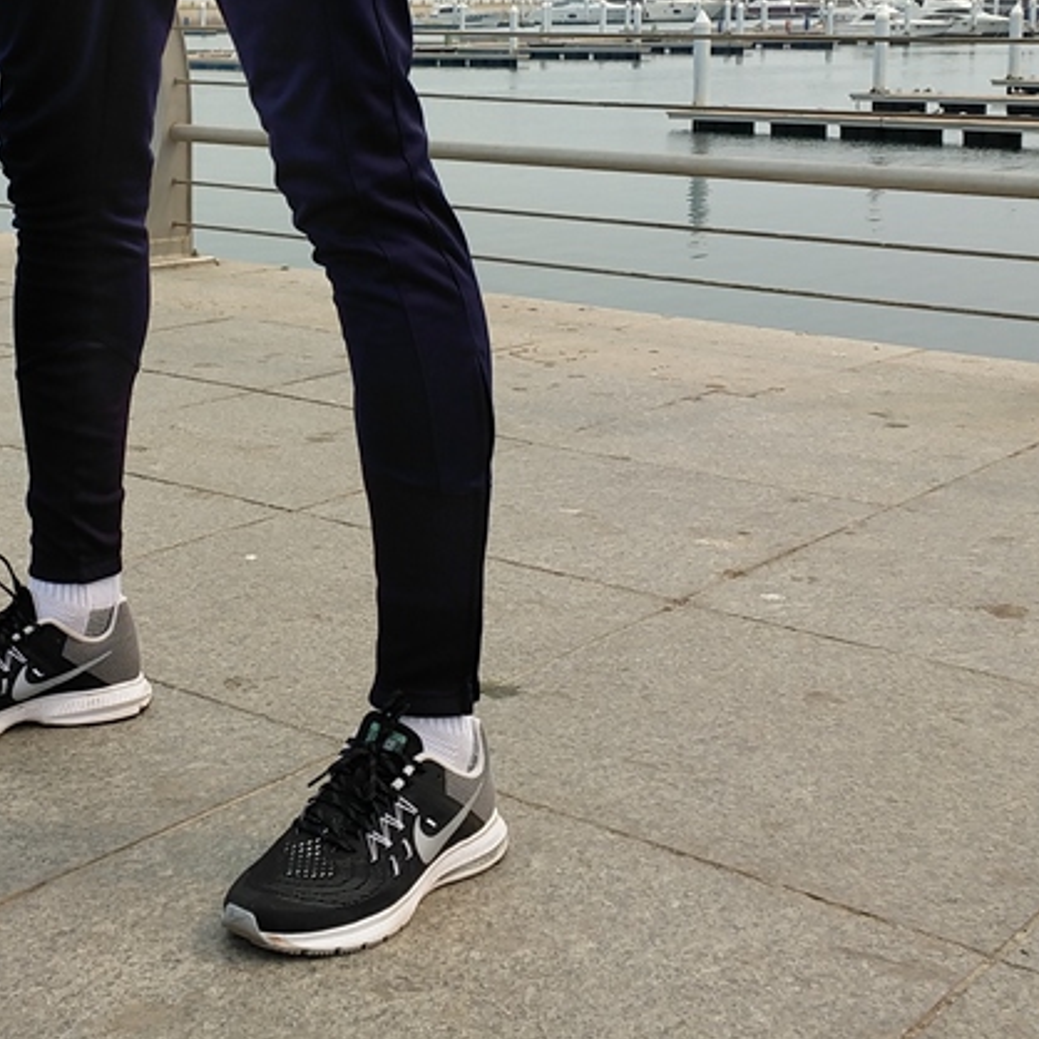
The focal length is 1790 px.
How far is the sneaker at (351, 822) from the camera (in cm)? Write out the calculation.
Edge pixels: (479, 734), (305, 955)
True span parallel to the image plane ≈ 23.0 cm
Span in the image = sqrt((479 - 305)^2 + (955 - 734)^2) = 281 px
Distance from the camera = focal length * true span / span in the image = 1790 * 23.0 / 281 = 146.5 cm
